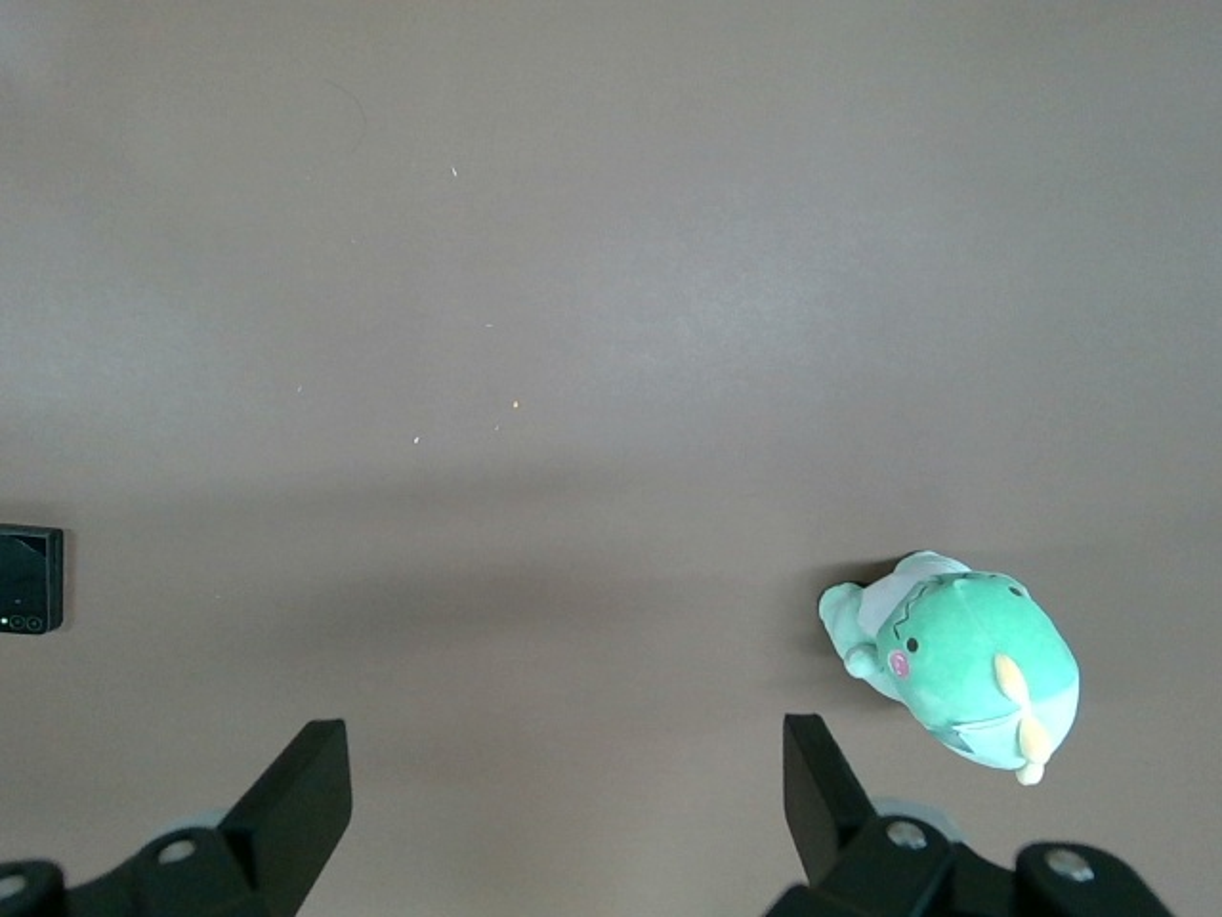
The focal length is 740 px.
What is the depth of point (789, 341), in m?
0.56
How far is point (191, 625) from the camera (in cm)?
59.3
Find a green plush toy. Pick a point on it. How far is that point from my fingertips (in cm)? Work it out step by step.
Where the fingertips would meet: at (567, 730), depth ≈ 16.4 cm
Green plush toy: at (948, 639), depth ≈ 41.6 cm
Forward = object depth - fingertip depth = 41.6 - 16.4 = 25.2 cm
Right of the fingertips ≈ 19.9 cm
Down from the fingertips ≈ 4.1 cm
Straight-line distance = √(forward² + right² + down²) = √(25.2² + 19.9² + 4.1²) = 32.4 cm
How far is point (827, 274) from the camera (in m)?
0.55
